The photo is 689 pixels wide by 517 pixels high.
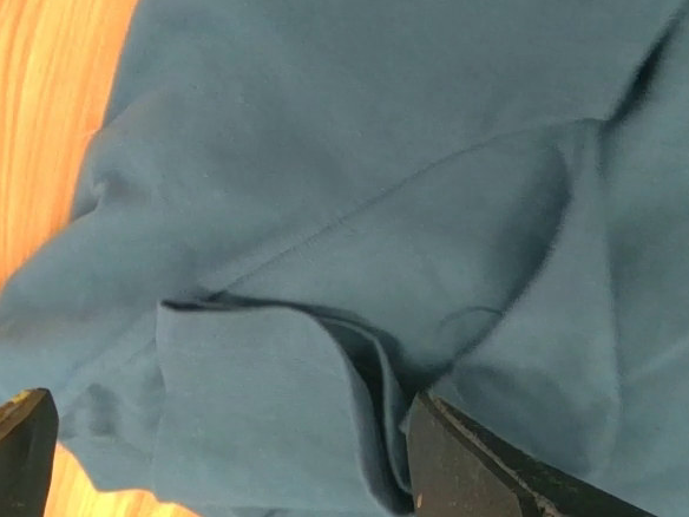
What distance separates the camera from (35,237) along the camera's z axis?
0.287 metres

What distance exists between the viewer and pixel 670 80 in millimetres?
181

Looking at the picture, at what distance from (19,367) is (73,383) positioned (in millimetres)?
22

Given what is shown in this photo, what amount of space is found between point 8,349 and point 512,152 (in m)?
0.178

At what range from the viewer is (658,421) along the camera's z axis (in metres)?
0.214

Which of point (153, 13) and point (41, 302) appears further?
point (41, 302)

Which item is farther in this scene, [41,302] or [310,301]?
[41,302]

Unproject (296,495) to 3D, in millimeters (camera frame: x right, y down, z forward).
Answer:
(-16, 76, 241)

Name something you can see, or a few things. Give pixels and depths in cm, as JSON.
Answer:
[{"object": "rumpled sleeve", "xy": [268, 416], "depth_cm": 23.4}]

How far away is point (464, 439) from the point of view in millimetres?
117

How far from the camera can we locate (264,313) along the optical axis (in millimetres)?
216

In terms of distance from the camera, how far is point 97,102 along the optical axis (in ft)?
0.810

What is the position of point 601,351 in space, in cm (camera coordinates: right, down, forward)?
(6.4, 2.4, 20.5)

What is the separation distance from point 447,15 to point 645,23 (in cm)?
4.3

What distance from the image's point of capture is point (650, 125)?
187mm

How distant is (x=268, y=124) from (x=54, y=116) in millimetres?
89

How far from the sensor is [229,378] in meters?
0.231

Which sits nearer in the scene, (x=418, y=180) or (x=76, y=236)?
(x=418, y=180)
